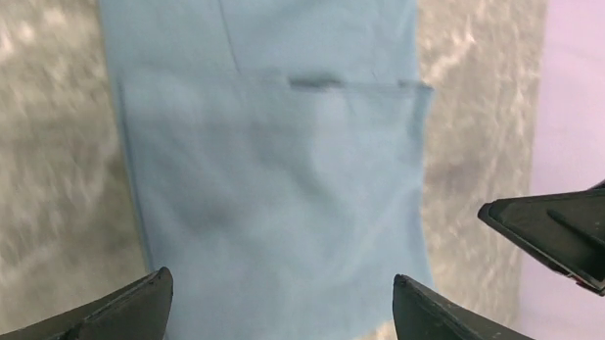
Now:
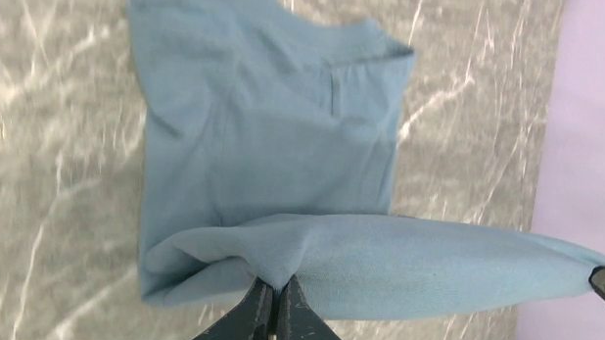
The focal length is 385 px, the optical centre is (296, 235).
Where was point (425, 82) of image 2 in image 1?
[429, 48]
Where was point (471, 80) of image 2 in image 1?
[472, 40]
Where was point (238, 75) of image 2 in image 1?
[221, 72]
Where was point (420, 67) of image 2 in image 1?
[422, 31]
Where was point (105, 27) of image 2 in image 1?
[25, 26]
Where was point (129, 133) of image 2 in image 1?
[89, 175]
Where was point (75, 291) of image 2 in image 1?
out of view
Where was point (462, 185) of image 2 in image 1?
[468, 160]
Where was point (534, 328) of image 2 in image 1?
[535, 291]
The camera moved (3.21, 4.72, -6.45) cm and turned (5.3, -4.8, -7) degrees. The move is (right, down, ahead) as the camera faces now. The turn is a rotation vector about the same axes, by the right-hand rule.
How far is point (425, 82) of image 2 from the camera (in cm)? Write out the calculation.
In image 1: (429, 48)
Lens distortion: small
With the camera's turn undone = (429, 48) rotated by (-5.3, 4.8, 7) degrees = (480, 104)
Parallax in x = 480 - 425 = 55 px
Pixels from centre = 480 - 296 = 184 px
Depth = (focal length · move right - pixels from centre · move ahead) / parallax = (385 · 3.21 - 184 · (-6.45)) / 55 = (1235.85 - (-1186.8)) / 55 = 2422.65 / 55 = 44.0 cm
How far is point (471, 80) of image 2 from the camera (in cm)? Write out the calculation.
In image 1: (472, 40)
Lens distortion: small
With the camera's turn undone = (472, 40) rotated by (-5.3, 4.8, 7) degrees = (525, 100)
Parallax in x = 525 - 471 = 54 px
Pixels from centre = 525 - 296 = 229 px
Depth = (focal length · move right - pixels from centre · move ahead) / parallax = (385 · 3.21 - 229 · (-6.45)) / 54 = (1235.85 - (-1477.05)) / 54 = 2712.9 / 54 = 50.2 cm
